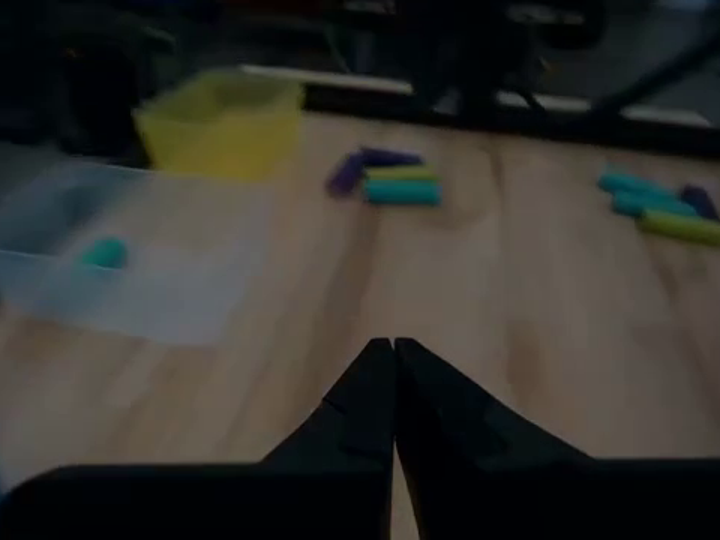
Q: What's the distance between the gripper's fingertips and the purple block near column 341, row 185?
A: Around 42.3 cm
